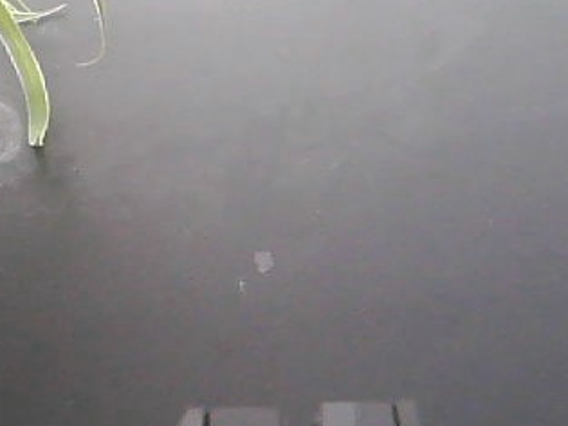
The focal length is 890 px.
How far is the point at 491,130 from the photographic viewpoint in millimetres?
428

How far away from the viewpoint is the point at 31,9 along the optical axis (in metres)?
0.661

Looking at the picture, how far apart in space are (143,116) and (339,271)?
0.619 ft

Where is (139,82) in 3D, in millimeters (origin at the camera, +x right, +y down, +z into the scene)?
(-86, -78, 534)

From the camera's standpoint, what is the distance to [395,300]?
33.8cm

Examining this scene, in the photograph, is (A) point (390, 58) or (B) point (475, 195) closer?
(B) point (475, 195)

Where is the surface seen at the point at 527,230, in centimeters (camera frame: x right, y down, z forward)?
(9.9, 0.7, 36.1)

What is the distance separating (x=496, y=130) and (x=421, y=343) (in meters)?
0.150

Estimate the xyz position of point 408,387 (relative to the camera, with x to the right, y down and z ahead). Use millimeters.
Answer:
(42, 59, 300)

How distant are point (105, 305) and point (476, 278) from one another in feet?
0.490

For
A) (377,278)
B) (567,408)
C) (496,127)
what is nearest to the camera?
(567,408)

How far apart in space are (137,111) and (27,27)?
17.6cm

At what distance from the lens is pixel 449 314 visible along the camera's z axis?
32.7 cm

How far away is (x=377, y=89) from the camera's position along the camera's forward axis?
480mm

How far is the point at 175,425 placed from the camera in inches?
11.91

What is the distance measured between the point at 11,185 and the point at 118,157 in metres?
0.055

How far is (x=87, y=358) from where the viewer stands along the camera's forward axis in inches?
13.28

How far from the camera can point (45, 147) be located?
0.483 metres

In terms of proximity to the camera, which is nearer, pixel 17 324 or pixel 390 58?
pixel 17 324

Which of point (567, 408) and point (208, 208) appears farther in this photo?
point (208, 208)

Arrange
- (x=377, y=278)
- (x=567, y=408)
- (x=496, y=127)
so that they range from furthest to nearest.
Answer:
(x=496, y=127) → (x=377, y=278) → (x=567, y=408)

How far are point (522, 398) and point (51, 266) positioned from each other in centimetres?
21.1

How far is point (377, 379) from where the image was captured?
30.6 centimetres
